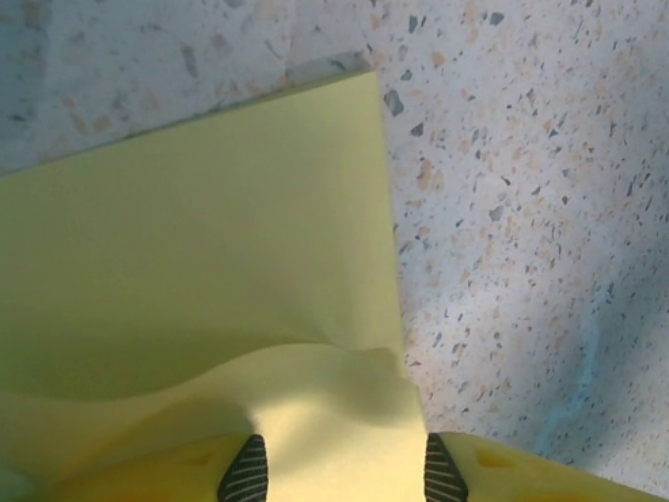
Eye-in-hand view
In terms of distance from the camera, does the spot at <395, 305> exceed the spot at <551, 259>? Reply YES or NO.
NO.
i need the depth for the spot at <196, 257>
It's roughly 7.4 cm from the lens.
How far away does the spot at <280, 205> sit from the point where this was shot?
Close to 8.0 cm.
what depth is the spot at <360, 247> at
Around 9.2 cm.
